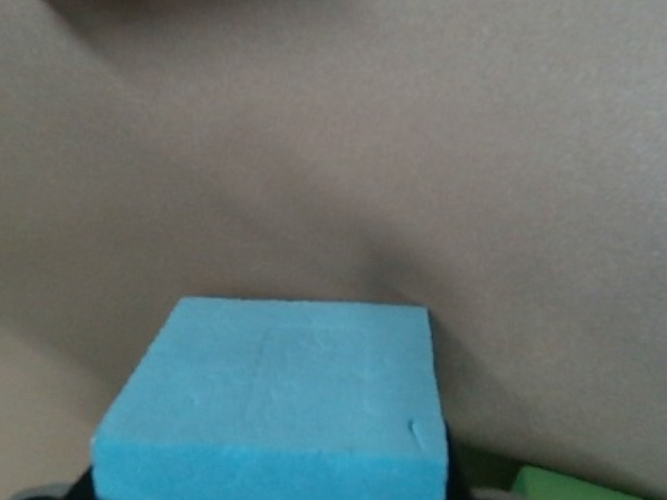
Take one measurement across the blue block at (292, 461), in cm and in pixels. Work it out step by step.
Real span ~ 6.1 cm
Opposite edges: (93, 461), (446, 461)
Span in the image = 446 - 93 = 353 px
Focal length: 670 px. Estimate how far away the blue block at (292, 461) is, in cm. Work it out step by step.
Depth = focal length * real span / span in the image = 670 * 6.1 / 353 = 11.6 cm
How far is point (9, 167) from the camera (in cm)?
17.1
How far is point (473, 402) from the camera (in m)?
0.17
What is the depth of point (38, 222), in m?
0.17
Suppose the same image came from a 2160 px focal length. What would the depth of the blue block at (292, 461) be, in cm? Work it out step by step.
Depth = focal length * real span / span in the image = 2160 * 6.1 / 353 = 37.3 cm
